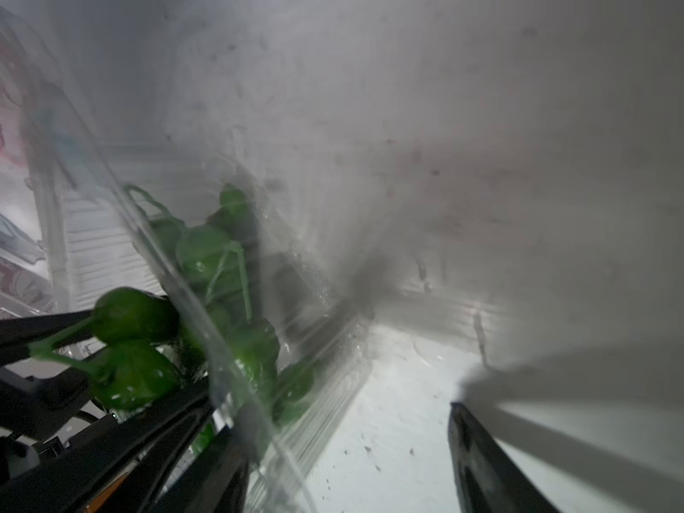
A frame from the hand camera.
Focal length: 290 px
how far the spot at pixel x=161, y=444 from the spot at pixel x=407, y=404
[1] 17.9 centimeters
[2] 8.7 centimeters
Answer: 2
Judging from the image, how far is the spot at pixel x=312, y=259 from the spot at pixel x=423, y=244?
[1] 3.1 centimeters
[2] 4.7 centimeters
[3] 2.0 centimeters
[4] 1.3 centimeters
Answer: 2
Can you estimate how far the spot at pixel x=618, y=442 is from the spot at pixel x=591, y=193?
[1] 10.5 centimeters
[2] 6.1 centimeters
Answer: 2
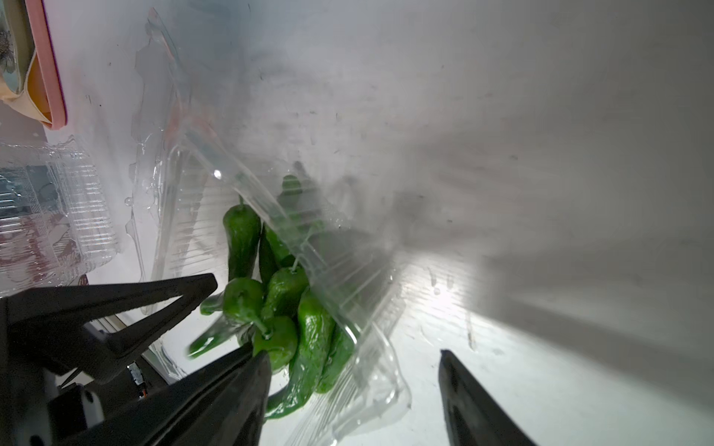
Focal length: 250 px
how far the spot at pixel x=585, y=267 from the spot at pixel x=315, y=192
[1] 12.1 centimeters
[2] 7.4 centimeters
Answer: 1
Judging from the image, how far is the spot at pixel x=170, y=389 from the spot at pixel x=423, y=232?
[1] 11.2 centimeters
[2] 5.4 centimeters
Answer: 1
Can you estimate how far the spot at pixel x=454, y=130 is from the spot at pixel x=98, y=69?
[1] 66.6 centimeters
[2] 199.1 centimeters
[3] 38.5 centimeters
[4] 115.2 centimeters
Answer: 3
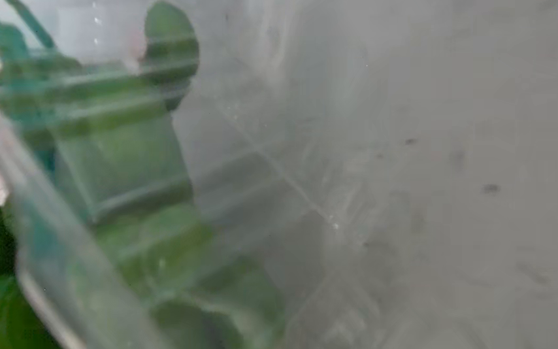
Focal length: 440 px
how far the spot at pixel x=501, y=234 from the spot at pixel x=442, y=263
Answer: 1.2 centimeters
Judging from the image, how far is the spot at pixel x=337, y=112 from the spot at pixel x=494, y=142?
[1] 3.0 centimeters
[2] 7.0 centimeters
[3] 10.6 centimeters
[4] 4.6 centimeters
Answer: 1
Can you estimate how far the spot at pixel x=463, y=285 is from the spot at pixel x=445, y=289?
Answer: 0.3 centimeters
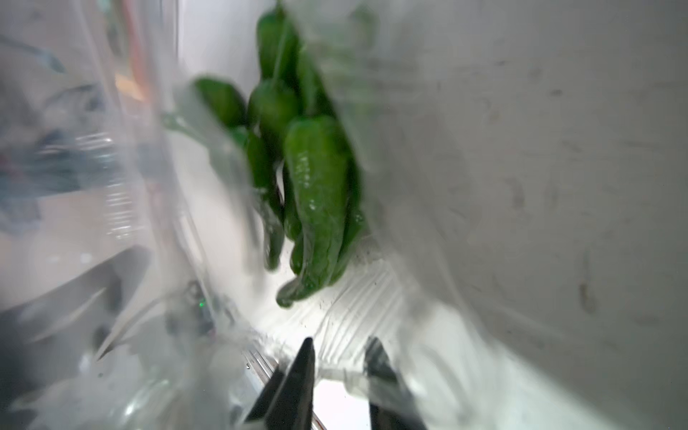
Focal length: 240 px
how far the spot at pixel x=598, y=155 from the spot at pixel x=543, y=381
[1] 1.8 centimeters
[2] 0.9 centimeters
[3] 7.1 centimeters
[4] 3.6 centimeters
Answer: 3
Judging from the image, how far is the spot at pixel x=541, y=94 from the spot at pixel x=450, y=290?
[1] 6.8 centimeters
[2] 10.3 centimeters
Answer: 1
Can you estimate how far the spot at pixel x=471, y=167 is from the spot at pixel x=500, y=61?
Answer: 2.8 centimeters
